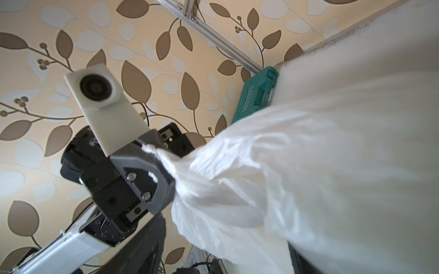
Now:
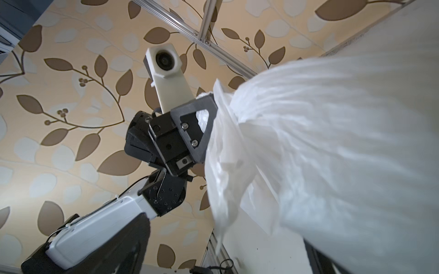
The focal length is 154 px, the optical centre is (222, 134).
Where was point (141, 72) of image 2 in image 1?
[115, 53]
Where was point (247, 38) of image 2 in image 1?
[239, 17]
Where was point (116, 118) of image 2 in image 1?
hidden
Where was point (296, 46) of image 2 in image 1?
[293, 31]
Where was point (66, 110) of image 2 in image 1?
[25, 98]
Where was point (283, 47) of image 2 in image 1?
[279, 31]
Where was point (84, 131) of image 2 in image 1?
[52, 123]
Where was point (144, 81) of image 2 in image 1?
[120, 64]
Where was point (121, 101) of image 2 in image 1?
hidden
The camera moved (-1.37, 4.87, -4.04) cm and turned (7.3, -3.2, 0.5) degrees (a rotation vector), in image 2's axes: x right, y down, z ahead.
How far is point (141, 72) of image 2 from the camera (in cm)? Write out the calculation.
Match in image 1: (115, 53)
Lens distortion: small, but non-square pixels can throw off triangulation
Estimated depth ~ 66.6 cm
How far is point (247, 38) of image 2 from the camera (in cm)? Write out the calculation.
Match in image 1: (239, 17)
Lens distortion: small, but non-square pixels can throw off triangulation
Estimated depth ~ 63.6 cm
